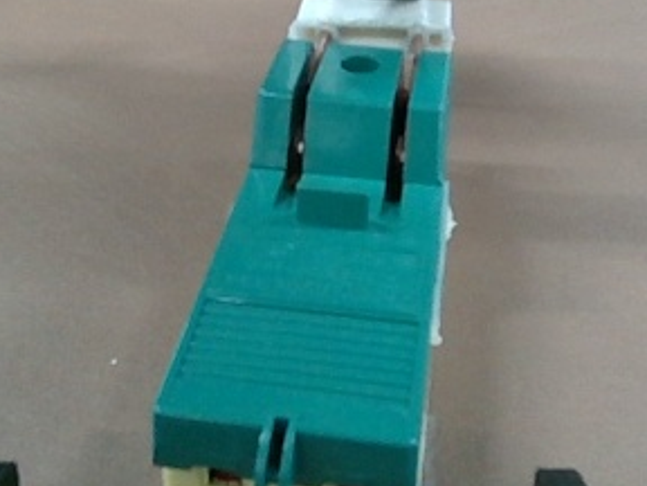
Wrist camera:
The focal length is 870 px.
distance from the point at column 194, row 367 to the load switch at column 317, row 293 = 0.03 m
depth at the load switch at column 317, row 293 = 0.16 m
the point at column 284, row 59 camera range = 0.20 m
